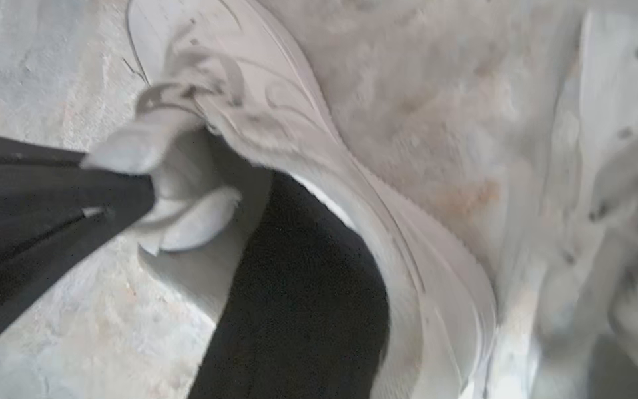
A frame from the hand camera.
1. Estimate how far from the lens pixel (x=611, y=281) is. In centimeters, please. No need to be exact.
From where the picture was taken, pixel (x=611, y=281) is about 10cm away.
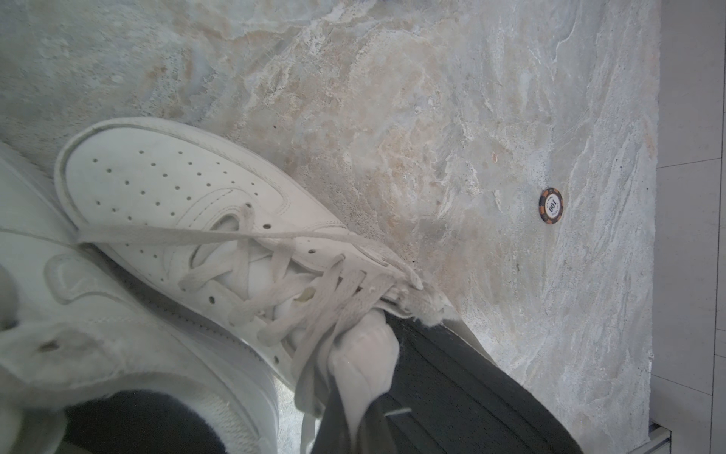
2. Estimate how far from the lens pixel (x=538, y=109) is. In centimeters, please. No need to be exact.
From where the picture was taken, pixel (x=538, y=109) is about 29cm away.
